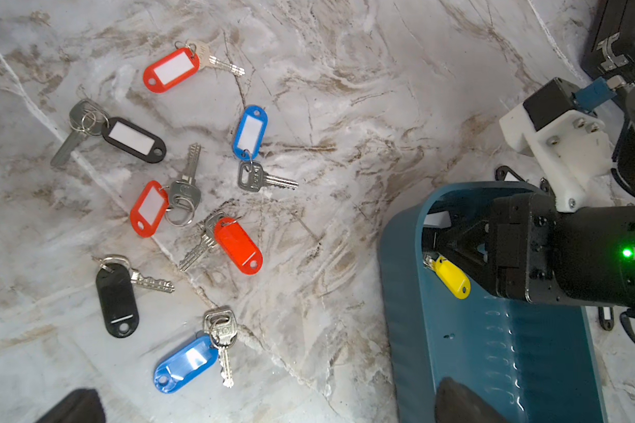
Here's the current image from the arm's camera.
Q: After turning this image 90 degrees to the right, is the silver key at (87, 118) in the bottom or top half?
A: Top
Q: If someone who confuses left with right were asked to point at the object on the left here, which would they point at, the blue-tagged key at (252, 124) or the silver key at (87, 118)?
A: The blue-tagged key
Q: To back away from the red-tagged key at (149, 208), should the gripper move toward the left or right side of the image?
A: Right
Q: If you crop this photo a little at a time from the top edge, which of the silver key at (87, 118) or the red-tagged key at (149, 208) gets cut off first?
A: The silver key
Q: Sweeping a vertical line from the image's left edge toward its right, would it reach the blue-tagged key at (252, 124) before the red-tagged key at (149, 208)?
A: No
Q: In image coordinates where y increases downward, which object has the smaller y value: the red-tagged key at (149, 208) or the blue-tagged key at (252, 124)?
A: The blue-tagged key
